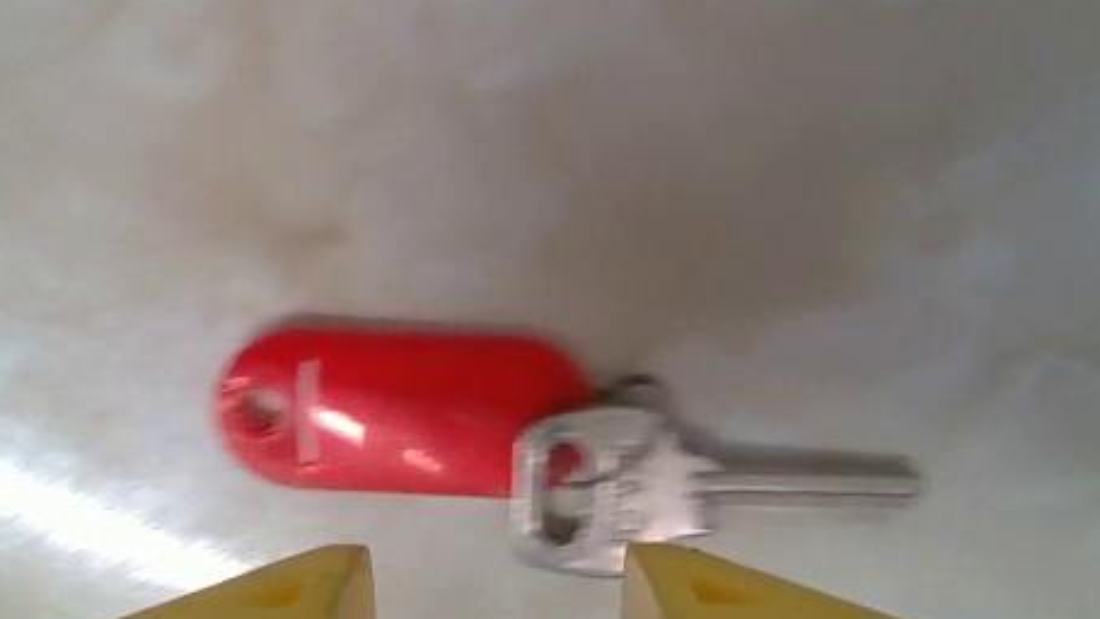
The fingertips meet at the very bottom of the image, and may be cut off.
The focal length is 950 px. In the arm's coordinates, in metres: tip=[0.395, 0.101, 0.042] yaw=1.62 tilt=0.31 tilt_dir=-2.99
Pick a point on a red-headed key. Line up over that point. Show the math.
Red-headed key: pixel (330, 407)
Going straight down, the gripper lands at: (505, 469)
Gap right in the image ≈ -0.023 m
Gap up in the image ≈ 0.008 m
Image right, in the arm's axes = (cos(yaw), sin(yaw)) = (cos(1.62), sin(1.62)) = (-0.049, 0.999)
Image up, in the arm's axes = (-sin(yaw), cos(yaw)) = (-0.999, -0.049)
Move = gap right × image right + gap up × image up = -0.023 × (-0.049, 0.999) + 0.008 × (-0.999, -0.049) = (-0.007, -0.023) m
New position = tip + move = (0.395, 0.101) + (-0.007, -0.023) = (0.388, 0.078) m
Length of the move = √((-0.007)² + (-0.023)²) = 0.024 m
Lined up already (within 0.02 m)? 0.024 ≥ 0.02, so no
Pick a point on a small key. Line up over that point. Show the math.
Small key: pixel (641, 487)
Going straight down, the gripper lands at: (505, 469)
Gap right in the image ≈ 0.018 m
Gap up in the image ≈ -0.004 m
Image right, in the arm's axes = (cos(yaw), sin(yaw)) = (cos(1.62), sin(1.62)) = (-0.049, 0.999)
Image up, in the arm's axes = (-sin(yaw), cos(yaw)) = (-0.999, -0.049)
Move = gap right × image right + gap up × image up = 0.018 × (-0.049, 0.999) + (-0.004) × (-0.999, -0.049) = (0.003, 0.018) m
New position = tip + move = (0.395, 0.101) + (0.003, 0.018) = (0.398, 0.119) m
Length of the move = √(0.003² + 0.018²) = 0.018 m
Lined up already (within 0.02 m)? 0.018 < 0.02, so yes
